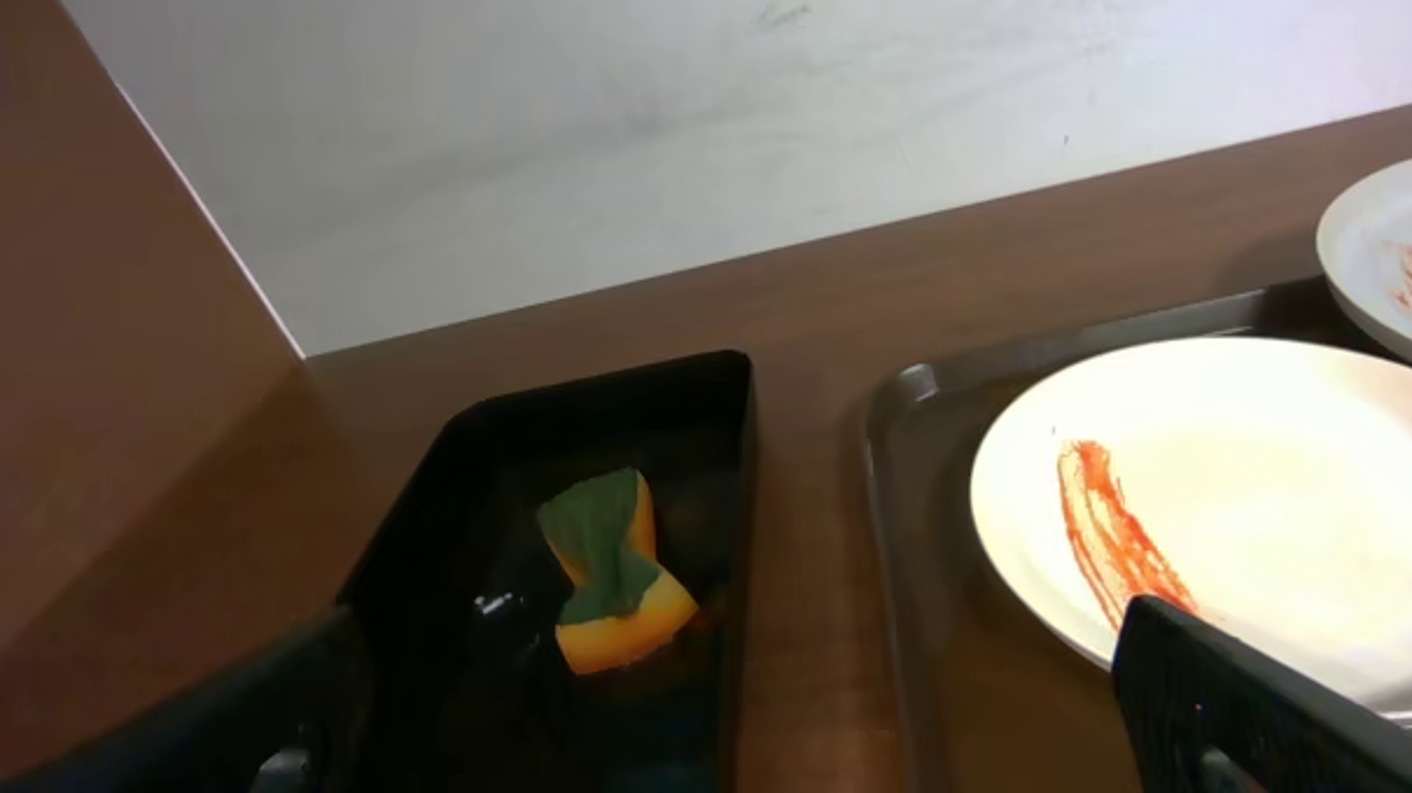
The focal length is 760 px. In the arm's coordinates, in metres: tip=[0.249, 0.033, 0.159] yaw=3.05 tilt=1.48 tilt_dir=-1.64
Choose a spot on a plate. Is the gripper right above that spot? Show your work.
Plate: at (1273, 465)
Spot straight below the gripper: below the picture
Gap right in the picture: about 0.174 m
Gap up in the picture: about 0.175 m
Picture right, in the arm's axes = (cos(yaw), sin(yaw)) = (cos(3.05), sin(3.05)) = (-0.996, 0.091)
Picture up, in the arm's axes = (-sin(yaw), cos(yaw)) = (-0.091, -0.996)
Move = gap right * picture right + gap up * picture up = 0.174 * (-0.996, 0.091) + 0.175 * (-0.091, -0.996) = (-0.189, -0.158) m
New position = tip + move = (0.249, 0.033) + (-0.189, -0.158) = (0.060, -0.125) m
Length of the move = sqrt((-0.189)^2 + (-0.158)^2) = 0.246 m
Lined up (within 0.02 m)? 0.246 >= 0.02, so no
